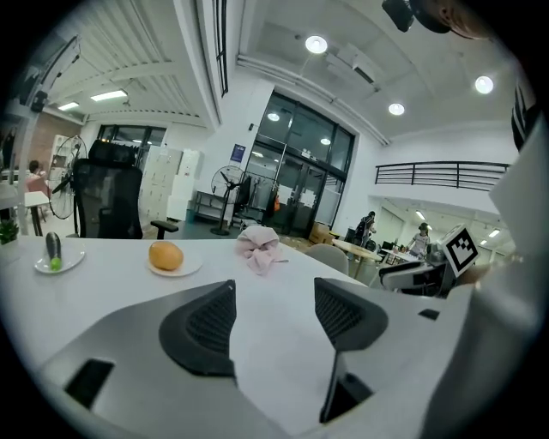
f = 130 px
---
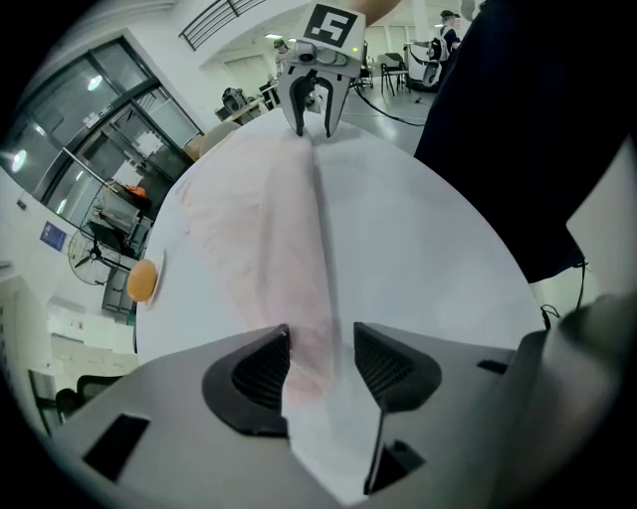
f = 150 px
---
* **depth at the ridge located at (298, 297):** 0.13 m
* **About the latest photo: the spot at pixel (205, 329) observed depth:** 0.15 m
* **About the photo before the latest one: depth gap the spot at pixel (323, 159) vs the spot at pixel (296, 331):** 3.85 m
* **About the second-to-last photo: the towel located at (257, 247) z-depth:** 0.44 m
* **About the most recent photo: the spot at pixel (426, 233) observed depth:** 0.12 m
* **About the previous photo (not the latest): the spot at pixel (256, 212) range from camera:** 3.67 m
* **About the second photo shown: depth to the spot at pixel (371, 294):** 0.12 m
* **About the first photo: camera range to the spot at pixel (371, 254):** 1.18 m
